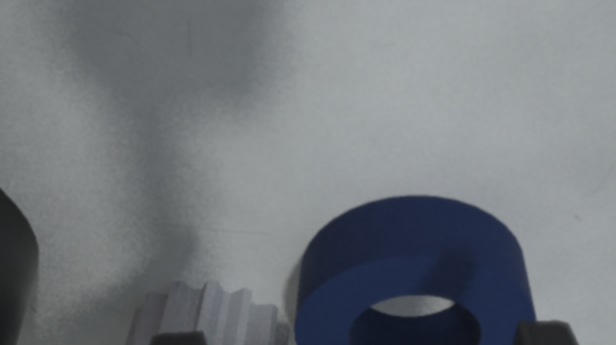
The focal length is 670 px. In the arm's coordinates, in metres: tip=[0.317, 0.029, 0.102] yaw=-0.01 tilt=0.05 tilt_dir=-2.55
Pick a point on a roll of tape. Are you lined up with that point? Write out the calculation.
Roll of tape: pixel (412, 263)
Going straight down, the gripper lands at: (364, 137)
Offset right in the picture ≈ 0.010 m
Offset up in the picture ≈ -0.018 m
Picture right, in the arm's axes = (cos(yaw), sin(yaw)) = (cos(-0.01), sin(-0.01)) = (1.000, -0.010)
Picture up, in the arm's axes = (-sin(yaw), cos(yaw)) = (0.010, 1.000)
Move = offset right × picture right + offset up × picture up = 0.010 × (1.000, -0.010) + (-0.018) × (0.010, 1.000) = (0.010, -0.018) m
Target = tip + move = (0.317, 0.029) + (0.010, -0.018) = (0.327, 0.011) m
Distance to move = √(0.010² + (-0.018)²) = 0.021 m
Lined up (within 0.02 m)? 0.021 ≥ 0.02, so no
